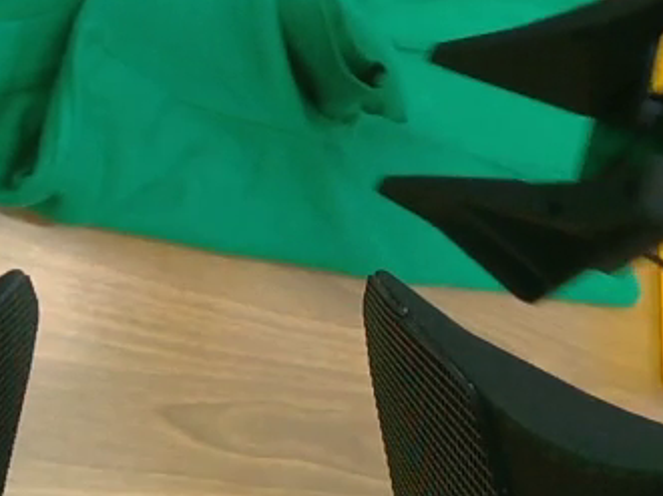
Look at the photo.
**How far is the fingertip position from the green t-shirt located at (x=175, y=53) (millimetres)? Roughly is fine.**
205 millimeters

